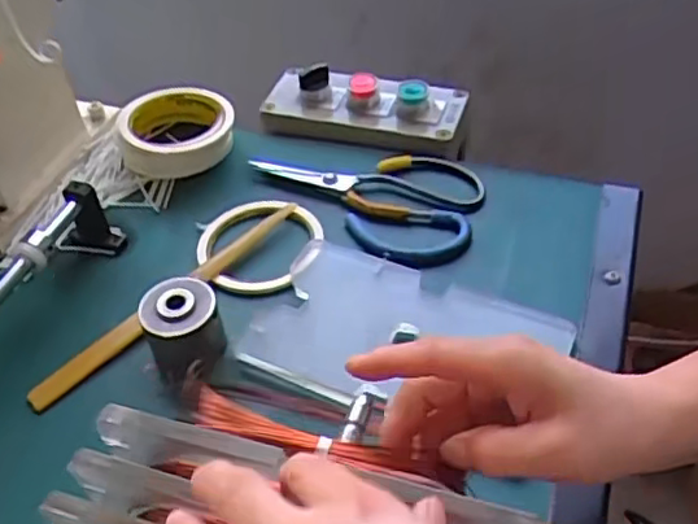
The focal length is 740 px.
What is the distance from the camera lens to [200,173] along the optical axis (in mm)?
626

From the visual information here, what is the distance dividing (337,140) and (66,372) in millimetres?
307

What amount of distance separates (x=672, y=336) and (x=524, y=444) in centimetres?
115.8

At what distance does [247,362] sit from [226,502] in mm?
227

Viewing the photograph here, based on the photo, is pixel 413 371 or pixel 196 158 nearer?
pixel 413 371

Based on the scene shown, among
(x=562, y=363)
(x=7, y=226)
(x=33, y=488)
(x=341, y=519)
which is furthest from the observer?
(x=7, y=226)

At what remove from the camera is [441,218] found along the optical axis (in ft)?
1.87

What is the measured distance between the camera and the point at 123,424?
1.046 feet

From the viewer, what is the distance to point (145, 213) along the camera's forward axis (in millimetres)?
574

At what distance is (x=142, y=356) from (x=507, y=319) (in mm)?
240

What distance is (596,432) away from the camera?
0.30 metres

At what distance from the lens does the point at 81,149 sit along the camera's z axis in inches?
24.40

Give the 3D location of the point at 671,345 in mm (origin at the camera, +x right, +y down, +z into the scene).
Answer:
(584, 151, 1335)

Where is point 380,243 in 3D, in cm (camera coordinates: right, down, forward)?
(2.3, -1.4, 53.6)

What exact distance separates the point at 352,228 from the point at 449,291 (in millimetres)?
96

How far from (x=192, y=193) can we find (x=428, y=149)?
205mm

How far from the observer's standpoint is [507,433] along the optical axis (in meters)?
0.31

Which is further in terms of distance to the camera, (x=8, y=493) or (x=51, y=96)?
(x=51, y=96)

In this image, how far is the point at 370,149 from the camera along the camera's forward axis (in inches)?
25.15

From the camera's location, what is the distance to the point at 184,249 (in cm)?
56.1

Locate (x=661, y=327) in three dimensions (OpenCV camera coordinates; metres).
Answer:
(0.563, 0.118, 1.331)

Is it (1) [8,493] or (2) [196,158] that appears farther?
(2) [196,158]

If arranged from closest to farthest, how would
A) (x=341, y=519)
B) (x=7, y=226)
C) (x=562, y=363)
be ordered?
(x=341, y=519)
(x=562, y=363)
(x=7, y=226)
